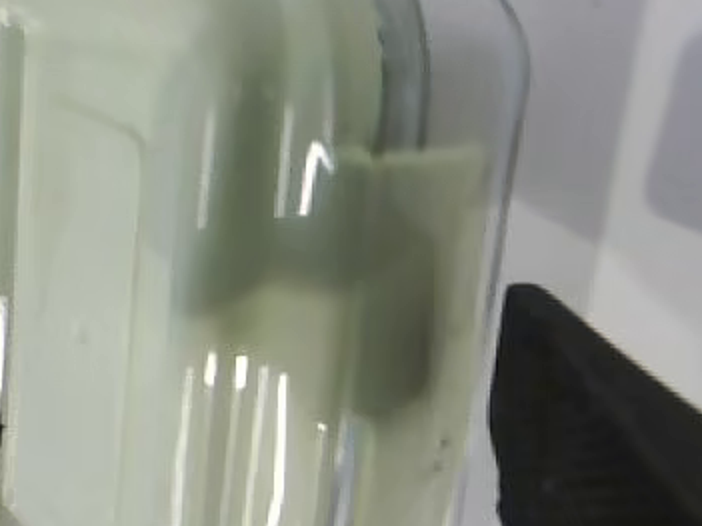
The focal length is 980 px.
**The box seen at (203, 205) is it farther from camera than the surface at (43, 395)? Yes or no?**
no

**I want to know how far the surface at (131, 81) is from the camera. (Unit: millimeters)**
roughly 125 millimeters

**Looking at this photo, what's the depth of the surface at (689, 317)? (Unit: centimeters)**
roughly 14.7 centimeters

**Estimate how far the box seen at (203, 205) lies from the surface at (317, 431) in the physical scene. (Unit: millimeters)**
roughly 30 millimeters

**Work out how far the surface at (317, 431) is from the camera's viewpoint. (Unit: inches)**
roughly 4.8 inches

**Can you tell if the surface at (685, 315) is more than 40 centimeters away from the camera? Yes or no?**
no

